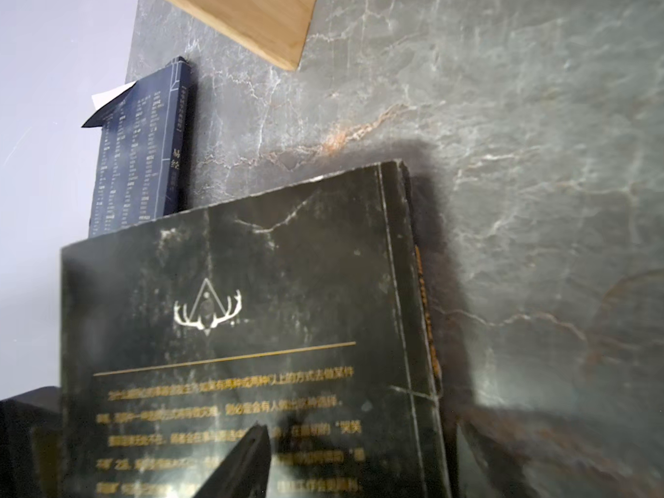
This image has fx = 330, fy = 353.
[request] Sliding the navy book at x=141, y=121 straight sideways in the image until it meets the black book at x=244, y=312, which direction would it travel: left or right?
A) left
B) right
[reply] B) right
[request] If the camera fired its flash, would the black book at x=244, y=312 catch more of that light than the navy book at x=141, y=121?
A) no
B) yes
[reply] B) yes
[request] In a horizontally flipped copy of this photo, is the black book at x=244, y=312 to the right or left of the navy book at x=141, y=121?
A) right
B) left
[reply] B) left
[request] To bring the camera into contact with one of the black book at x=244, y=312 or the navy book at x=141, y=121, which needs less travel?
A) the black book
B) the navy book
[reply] A) the black book
